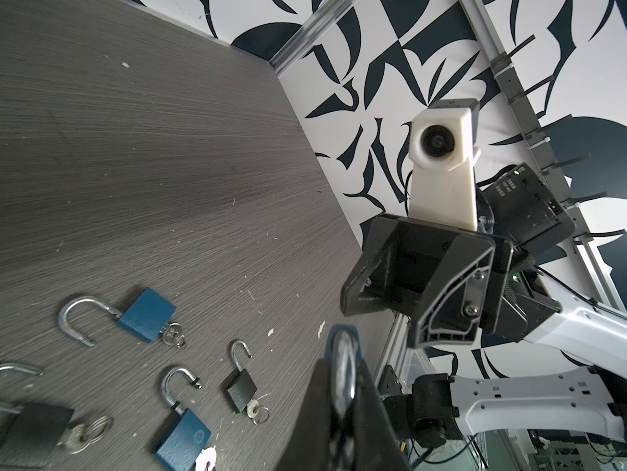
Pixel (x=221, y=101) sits 48.8 centimeters from the camera.
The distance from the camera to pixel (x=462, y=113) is 14.2 centimeters.
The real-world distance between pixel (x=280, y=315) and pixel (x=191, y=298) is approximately 13.5 centimeters.
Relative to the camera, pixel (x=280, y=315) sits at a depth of 41.1 centimeters.
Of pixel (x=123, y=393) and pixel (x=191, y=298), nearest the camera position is pixel (x=123, y=393).
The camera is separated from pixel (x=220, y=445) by 29.1 centimeters.
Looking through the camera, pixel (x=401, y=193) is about 67.5 centimeters away.
